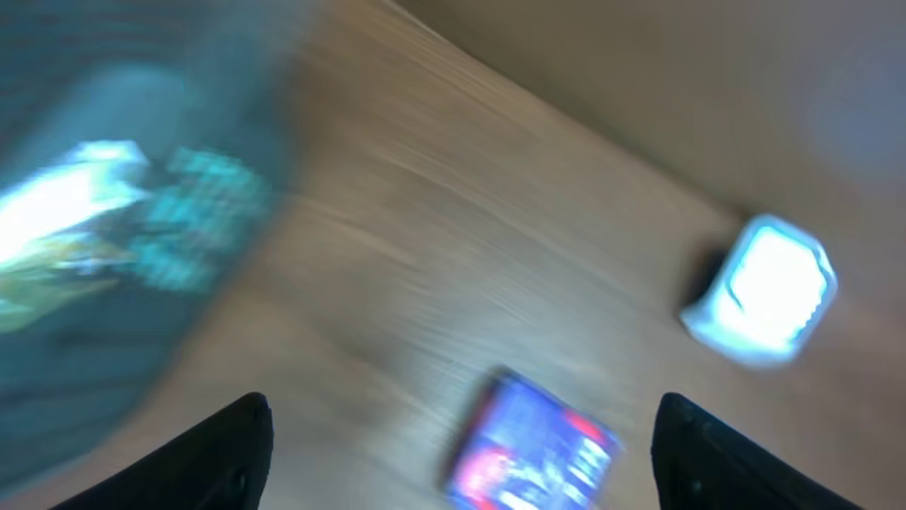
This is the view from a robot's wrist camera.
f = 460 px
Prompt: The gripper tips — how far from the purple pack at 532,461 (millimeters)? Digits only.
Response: 360

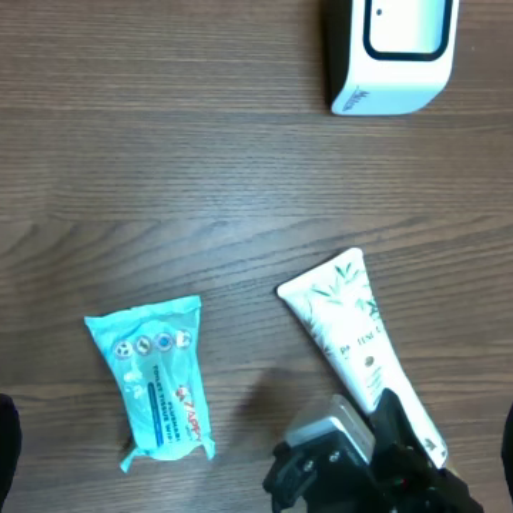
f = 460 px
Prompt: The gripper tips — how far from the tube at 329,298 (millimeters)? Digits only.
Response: 295

